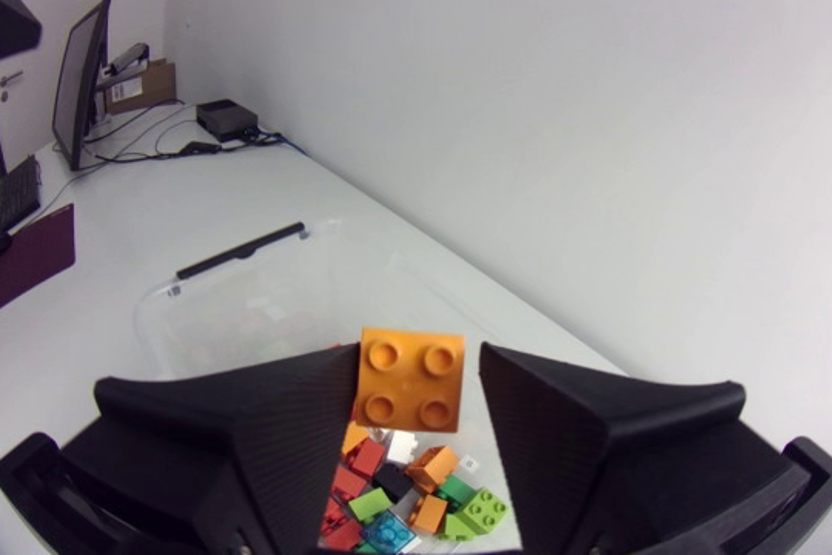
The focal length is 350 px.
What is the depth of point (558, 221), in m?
0.46
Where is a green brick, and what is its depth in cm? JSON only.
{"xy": [481, 514], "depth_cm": 22.3}
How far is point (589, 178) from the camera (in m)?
0.41
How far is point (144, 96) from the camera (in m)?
1.38
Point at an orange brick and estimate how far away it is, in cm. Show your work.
Location: (410, 383)
Edge pixels: (359, 376), (461, 384)
Span in pixels = sqrt((461 - 359)^2 + (384 - 376)^2) = 102 px
Actual span: about 3.3 cm
Depth = focal length * actual span / span in pixels = 350 * 3.3 / 102 = 11.3 cm
